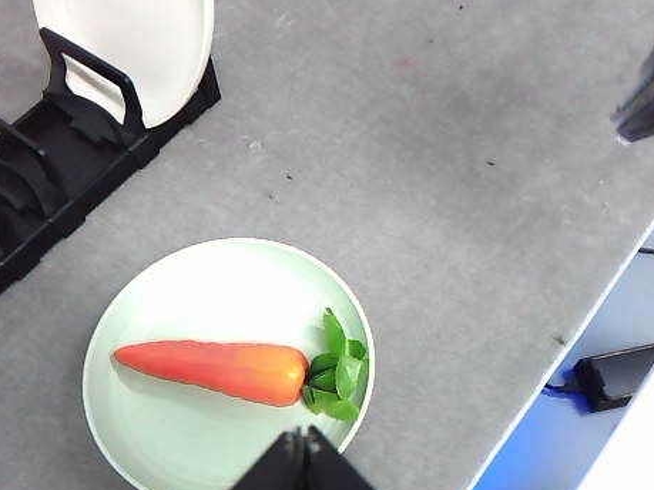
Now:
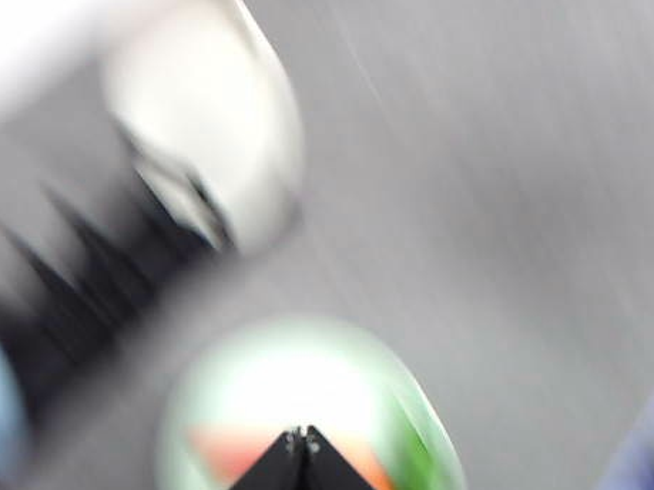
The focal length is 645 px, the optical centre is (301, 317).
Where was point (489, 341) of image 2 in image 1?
[413, 240]
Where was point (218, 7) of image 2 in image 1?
out of view
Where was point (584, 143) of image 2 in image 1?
[518, 37]
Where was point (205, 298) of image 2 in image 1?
[120, 194]
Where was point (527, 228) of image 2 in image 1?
[457, 126]
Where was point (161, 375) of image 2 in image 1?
[73, 275]
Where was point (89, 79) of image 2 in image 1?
out of view
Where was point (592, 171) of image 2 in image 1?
[524, 68]
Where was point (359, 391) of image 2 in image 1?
[281, 290]
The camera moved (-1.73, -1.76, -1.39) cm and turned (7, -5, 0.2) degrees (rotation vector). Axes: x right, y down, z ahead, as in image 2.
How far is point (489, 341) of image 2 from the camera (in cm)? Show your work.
Match in image 1: (413, 240)
Lens distortion: small
Without the rotation = (413, 240) rotated by (-7, 5, -0.2) degrees = (471, 318)
Disparity in y = 318 - 341 = -23 px
Pixels from centre = 318 - 317 = 1 px
Depth = (focal length × move down - pixels from centre × move ahead) / disparity = (645 × (-1.76) - 1 × (-1.39)) / (-23) = (-1135.2 - (-1.39)) / (-23) = -1133.81 / (-23) = 49.3 cm
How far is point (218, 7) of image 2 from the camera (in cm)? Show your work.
Match in image 1: out of view, so can't triangulate
Depth ≈ 53.1 cm
